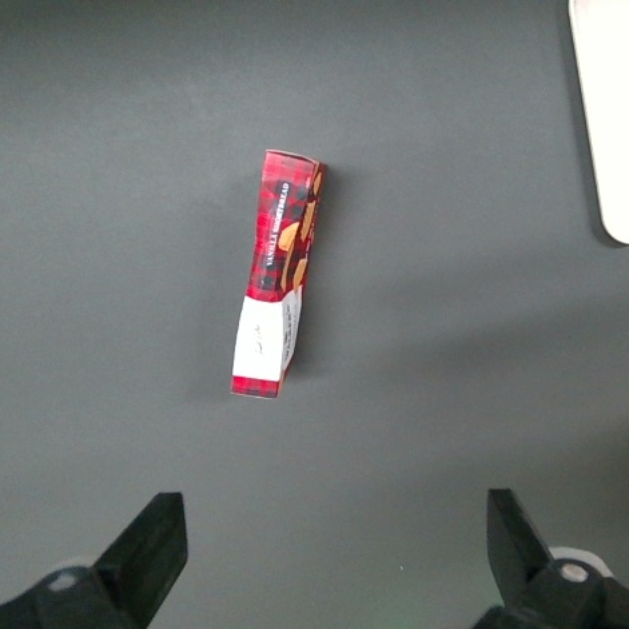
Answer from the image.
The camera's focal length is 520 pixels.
Advance the TCP 20 inches along its approach direction: would it remain short of the box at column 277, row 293?

no

Should the end effector go left or right so it's aligned with the box?

left

Before grasping, in my camera's picture, do I need to go up or down to point straight at the box?

up

